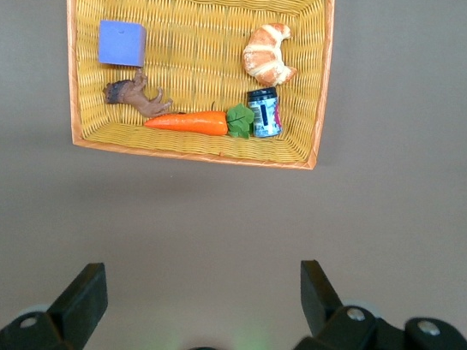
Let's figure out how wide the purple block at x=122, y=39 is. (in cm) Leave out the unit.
6.5
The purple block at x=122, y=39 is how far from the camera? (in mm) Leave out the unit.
490
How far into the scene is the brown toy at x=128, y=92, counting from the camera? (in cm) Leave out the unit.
53.6
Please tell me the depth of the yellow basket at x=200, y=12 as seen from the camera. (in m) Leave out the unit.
0.542
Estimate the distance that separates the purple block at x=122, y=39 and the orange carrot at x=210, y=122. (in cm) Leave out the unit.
18.3
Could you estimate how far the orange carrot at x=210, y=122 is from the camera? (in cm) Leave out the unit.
54.5
